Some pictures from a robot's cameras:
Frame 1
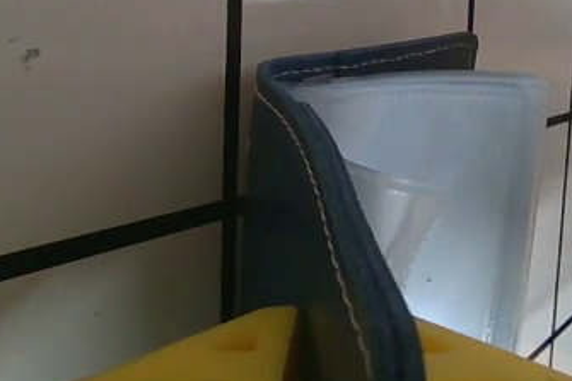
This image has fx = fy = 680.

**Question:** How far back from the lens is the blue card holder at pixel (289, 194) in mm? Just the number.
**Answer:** 102

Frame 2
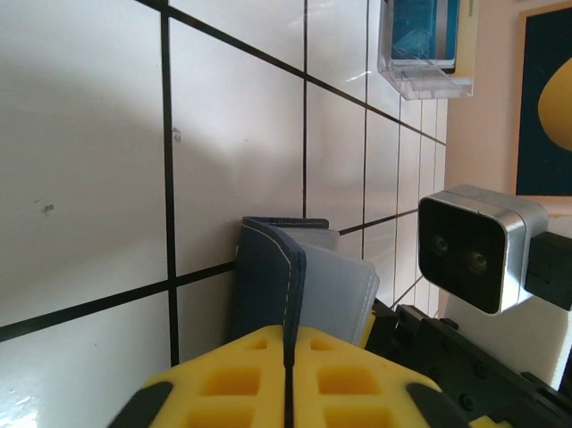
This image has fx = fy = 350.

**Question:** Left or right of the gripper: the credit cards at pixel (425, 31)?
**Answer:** right

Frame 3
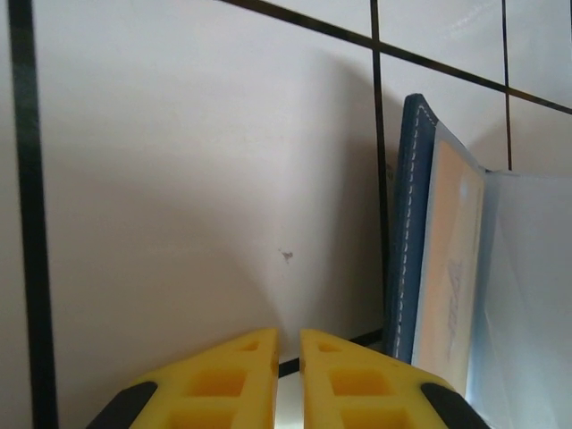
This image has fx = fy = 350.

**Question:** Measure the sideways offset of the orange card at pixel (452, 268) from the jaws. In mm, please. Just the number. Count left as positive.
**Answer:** -53

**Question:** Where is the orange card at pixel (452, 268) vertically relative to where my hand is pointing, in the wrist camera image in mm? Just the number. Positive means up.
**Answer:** 7

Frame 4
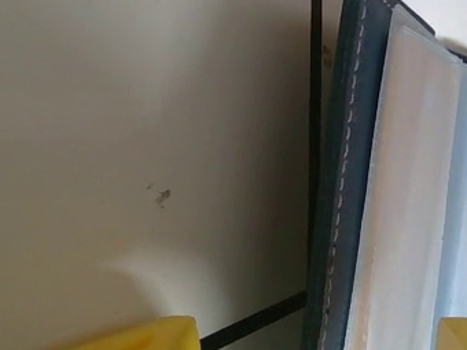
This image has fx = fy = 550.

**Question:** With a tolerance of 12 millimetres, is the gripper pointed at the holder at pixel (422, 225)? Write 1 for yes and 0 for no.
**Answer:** 0

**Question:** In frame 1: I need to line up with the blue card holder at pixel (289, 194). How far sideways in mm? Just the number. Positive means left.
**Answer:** 7

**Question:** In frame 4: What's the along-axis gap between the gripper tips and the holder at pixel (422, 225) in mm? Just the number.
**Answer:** 44

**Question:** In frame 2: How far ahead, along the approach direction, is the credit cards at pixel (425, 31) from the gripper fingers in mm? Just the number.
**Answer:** 275

